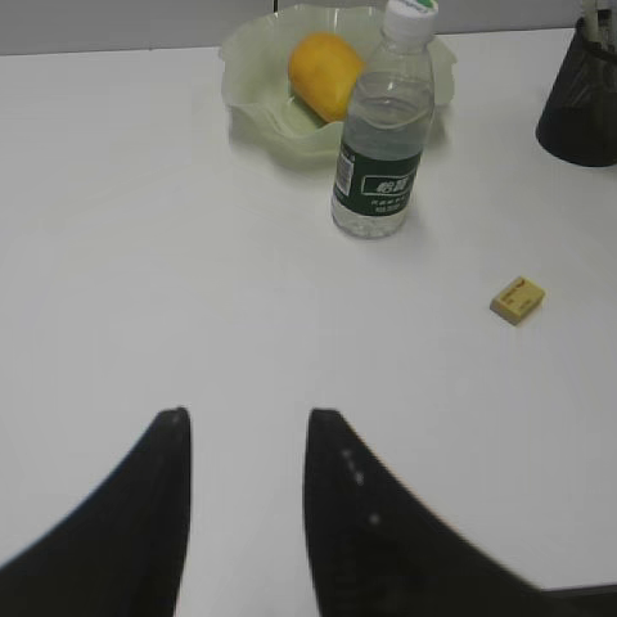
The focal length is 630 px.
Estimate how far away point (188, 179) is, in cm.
54.1
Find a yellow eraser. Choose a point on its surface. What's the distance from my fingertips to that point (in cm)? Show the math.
Where the fingertips would meet: at (247, 473), depth ≈ 12.0 cm
Yellow eraser: at (522, 295), depth ≈ 43.8 cm
Forward = object depth − fingertip depth = 43.8 − 12.0 = 31.8 cm
Right of the fingertips ≈ 19.7 cm
Down from the fingertips ≈ -3.0 cm
Distance = √(forward² + right² + down²) = √(31.8² + 19.7² + (-3.0)²) = 37.5 cm
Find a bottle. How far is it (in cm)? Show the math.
Pixel: (391, 108)
Edges: (348, 106), (429, 127)
Span in pixels = √((429 − 348)² + (127 − 106)²) = 84 px
Physical span ≈ 5.6 cm
Distance = focal length × physical span / span in pixels = 630 × 5.6 / 84 = 42.0 cm
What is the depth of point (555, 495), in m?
0.36
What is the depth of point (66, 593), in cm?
6.4
